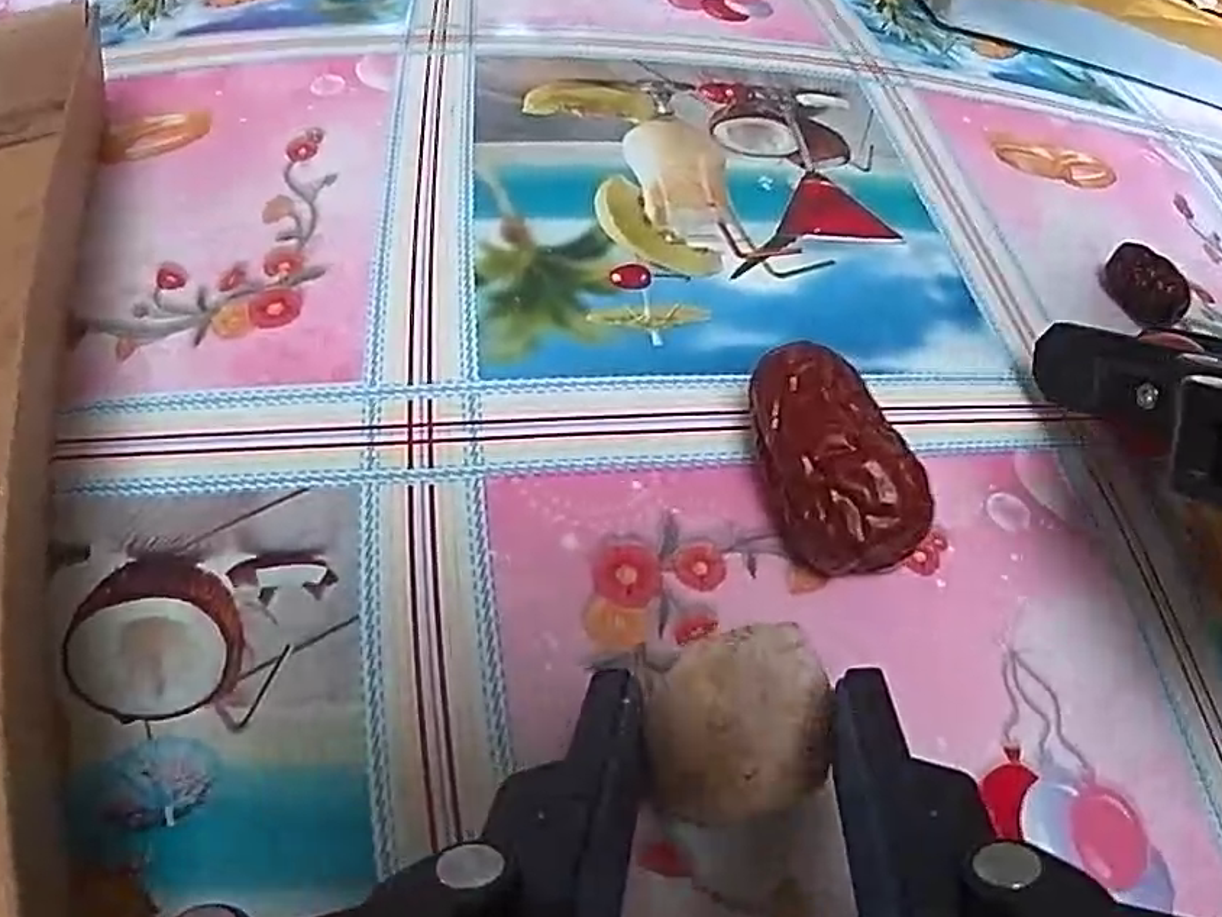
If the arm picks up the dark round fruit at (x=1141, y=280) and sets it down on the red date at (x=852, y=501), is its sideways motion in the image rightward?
No
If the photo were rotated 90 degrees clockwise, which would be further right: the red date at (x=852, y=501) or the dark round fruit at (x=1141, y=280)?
The dark round fruit
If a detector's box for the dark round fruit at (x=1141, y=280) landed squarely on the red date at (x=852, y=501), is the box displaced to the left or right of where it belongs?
Left
